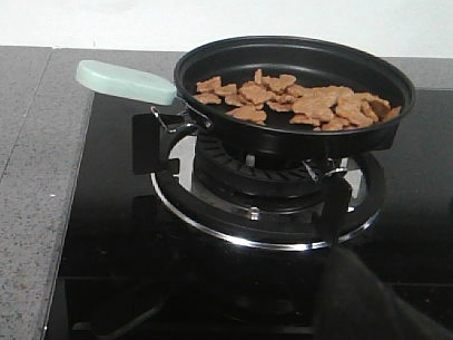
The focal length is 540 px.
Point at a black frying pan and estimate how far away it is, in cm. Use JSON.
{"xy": [316, 61], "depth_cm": 45.2}
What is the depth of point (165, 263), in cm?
35.5
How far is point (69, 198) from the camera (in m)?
0.41
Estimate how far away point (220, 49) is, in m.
0.45
